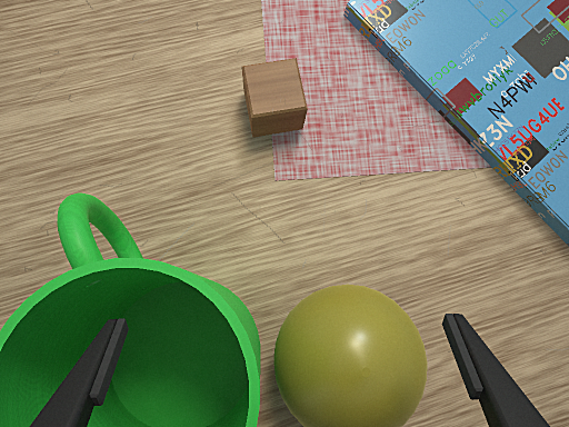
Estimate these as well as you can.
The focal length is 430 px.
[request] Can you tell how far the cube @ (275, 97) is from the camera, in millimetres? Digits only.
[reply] 220
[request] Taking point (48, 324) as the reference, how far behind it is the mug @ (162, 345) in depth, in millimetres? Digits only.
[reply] 76
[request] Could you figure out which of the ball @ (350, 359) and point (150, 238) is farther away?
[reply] point (150, 238)
